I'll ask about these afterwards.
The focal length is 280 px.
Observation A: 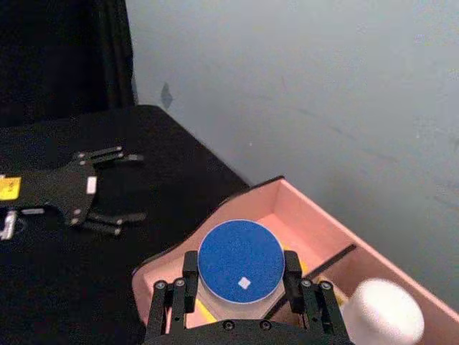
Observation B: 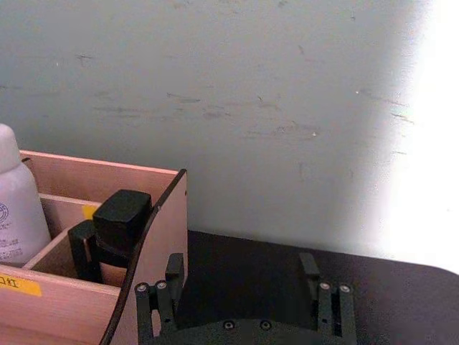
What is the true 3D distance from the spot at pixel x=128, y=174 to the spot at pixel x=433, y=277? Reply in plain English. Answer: The distance separating the spot at pixel x=128, y=174 and the spot at pixel x=433, y=277 is roughly 377 millimeters.
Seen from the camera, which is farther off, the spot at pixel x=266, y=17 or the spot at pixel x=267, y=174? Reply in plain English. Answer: Measured from the camera, the farther of the spot at pixel x=266, y=17 and the spot at pixel x=267, y=174 is the spot at pixel x=267, y=174.
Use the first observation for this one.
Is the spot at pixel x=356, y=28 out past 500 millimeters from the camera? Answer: No.
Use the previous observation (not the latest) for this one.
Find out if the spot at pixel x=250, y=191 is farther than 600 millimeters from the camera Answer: No.
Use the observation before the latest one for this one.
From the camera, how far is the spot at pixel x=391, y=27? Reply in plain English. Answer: The spot at pixel x=391, y=27 lies at roughly 269 millimeters from the camera.
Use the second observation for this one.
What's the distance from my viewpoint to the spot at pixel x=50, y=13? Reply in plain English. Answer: In camera coordinates, the spot at pixel x=50, y=13 has a depth of 312 millimeters.
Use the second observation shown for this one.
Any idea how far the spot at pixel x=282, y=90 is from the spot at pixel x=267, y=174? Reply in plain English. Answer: Measured point to point, the spot at pixel x=282, y=90 and the spot at pixel x=267, y=174 are 104 millimeters apart.
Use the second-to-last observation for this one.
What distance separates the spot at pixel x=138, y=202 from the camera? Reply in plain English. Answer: The estimated depth of the spot at pixel x=138, y=202 from the camera is 475 millimeters.
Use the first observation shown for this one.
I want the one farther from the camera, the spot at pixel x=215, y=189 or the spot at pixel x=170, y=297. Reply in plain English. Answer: Out of the spot at pixel x=215, y=189 and the spot at pixel x=170, y=297, the one further from the camera is the spot at pixel x=215, y=189.
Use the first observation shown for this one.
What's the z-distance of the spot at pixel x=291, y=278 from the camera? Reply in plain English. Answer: The depth of the spot at pixel x=291, y=278 is 145 millimeters.
